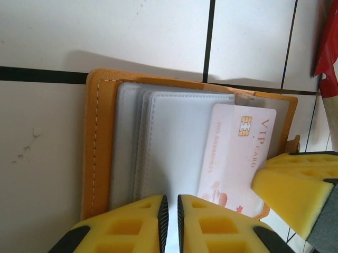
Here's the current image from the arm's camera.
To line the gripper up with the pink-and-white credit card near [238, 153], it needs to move 38 mm right.
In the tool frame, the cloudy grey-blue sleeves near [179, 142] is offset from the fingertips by 4 mm right, 26 mm up and 9 mm forward.
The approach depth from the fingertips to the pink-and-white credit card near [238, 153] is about 31 mm.
